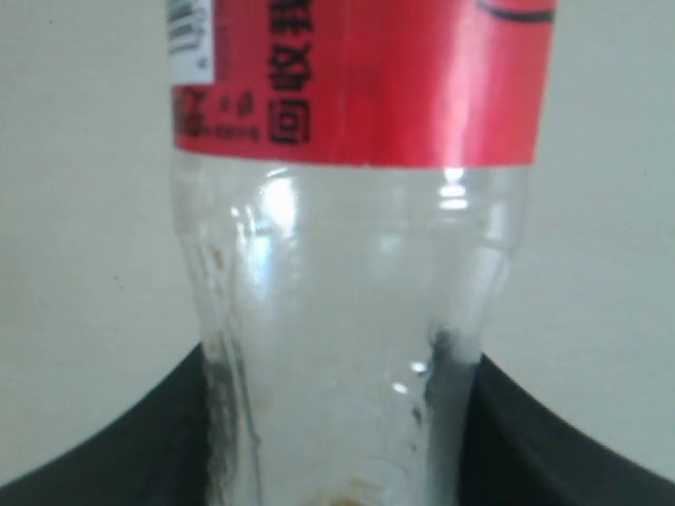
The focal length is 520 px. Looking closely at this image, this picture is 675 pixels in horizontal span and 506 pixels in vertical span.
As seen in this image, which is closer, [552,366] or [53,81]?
[552,366]

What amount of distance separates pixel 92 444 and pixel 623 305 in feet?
0.849

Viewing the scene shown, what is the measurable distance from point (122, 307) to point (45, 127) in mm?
124

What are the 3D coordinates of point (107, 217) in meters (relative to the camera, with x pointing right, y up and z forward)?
(-0.128, 0.008, 0.292)

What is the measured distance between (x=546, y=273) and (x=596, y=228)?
0.037 meters

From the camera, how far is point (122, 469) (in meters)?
0.068

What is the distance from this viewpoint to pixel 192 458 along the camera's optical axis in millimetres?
89

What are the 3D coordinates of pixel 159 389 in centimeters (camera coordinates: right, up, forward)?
(-3.0, -2.7, 9.0)

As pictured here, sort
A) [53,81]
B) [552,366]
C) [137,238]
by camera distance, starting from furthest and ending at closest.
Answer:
[53,81] → [137,238] → [552,366]

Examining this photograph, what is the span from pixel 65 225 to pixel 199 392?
0.781 ft

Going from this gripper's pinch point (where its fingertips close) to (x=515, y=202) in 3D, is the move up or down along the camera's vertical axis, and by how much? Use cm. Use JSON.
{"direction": "up", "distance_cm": 4.7}

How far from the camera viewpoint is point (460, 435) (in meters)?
0.097

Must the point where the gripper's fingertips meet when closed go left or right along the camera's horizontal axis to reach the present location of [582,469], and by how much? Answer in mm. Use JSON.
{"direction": "right", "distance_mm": 32}

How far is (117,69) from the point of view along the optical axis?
32.3 centimetres

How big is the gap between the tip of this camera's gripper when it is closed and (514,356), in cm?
16.6

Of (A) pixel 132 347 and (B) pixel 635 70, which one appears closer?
(A) pixel 132 347

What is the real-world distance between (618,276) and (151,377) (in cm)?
24.2

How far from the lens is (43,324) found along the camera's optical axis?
0.275 metres

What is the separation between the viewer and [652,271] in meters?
0.267

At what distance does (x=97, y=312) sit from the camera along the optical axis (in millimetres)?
275

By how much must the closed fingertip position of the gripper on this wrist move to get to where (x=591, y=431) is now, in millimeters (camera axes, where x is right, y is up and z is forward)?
(120, -62, 125)

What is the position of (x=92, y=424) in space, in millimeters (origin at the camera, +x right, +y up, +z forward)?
(-120, -95, 258)

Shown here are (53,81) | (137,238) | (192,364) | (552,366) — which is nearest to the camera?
(192,364)

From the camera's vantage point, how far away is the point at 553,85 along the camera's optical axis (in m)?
0.304

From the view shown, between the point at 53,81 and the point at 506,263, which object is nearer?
the point at 506,263

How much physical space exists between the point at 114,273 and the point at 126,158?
0.224 feet

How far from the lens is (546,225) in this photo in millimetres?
278
